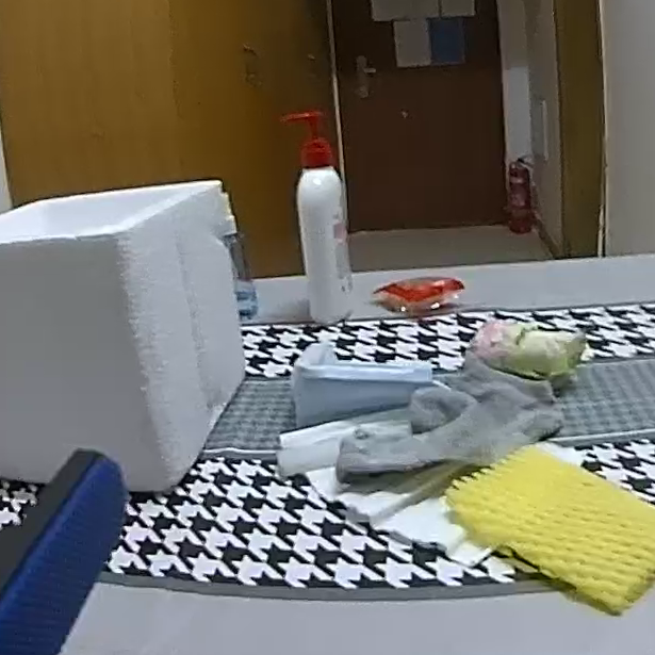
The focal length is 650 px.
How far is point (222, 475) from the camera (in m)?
0.384
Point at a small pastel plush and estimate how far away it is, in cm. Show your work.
Pixel: (530, 347)
Opposite edges: (472, 339), (580, 362)
Size in the image = √((580 - 472)² + (362 - 339)²) = 110 px
Actual size ≈ 8.1 cm
Depth = focal length × actual size / size in the image = 650 × 8.1 / 110 = 47.9 cm
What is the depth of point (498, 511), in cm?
30.8
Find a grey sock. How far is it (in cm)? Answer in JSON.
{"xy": [456, 422], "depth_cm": 36.3}
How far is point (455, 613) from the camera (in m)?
0.262
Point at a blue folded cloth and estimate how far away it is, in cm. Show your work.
Pixel: (355, 381)
Opposite edges: (290, 389), (426, 364)
Size in the image = √((426 - 290)² + (389 - 364)²) = 138 px
Actual size ≈ 9.1 cm
Depth = focal length × actual size / size in the image = 650 × 9.1 / 138 = 42.9 cm
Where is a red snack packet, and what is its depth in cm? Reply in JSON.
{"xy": [419, 292], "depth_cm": 63.2}
